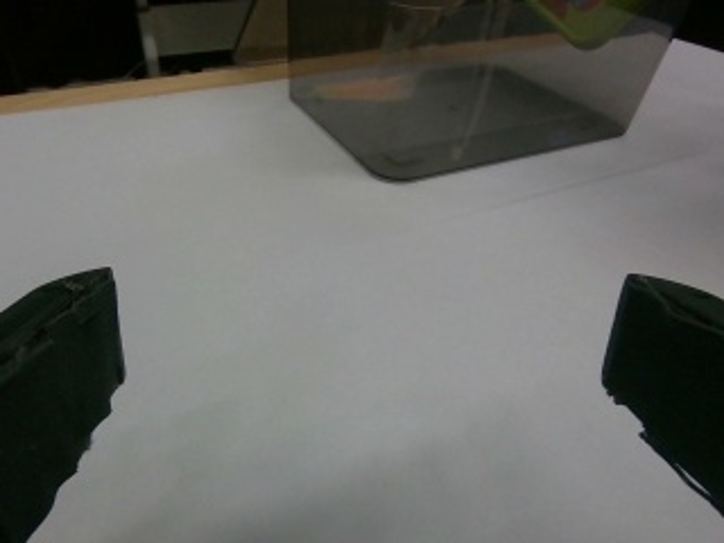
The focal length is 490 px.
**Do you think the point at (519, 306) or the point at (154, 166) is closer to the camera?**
the point at (519, 306)

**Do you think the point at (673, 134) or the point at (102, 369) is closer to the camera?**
the point at (102, 369)

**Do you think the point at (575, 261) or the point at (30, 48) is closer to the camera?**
the point at (575, 261)

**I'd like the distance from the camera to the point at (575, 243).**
0.275 meters

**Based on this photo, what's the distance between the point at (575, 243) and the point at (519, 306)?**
0.068 meters

